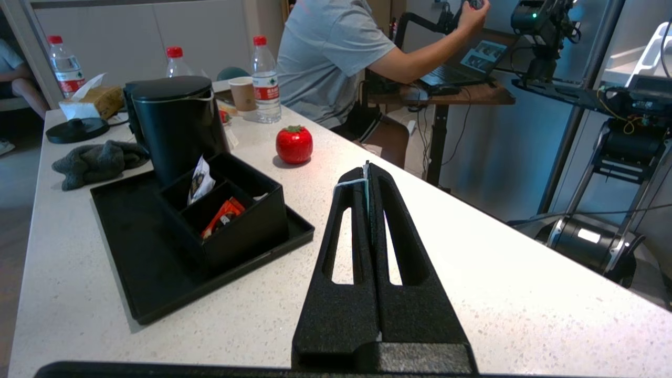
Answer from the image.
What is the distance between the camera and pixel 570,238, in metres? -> 1.030
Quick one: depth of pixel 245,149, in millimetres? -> 770
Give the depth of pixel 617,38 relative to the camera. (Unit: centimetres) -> 122.8
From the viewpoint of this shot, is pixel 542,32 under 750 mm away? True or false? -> false
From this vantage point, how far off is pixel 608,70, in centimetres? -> 125.4
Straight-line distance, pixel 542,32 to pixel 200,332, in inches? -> 46.2
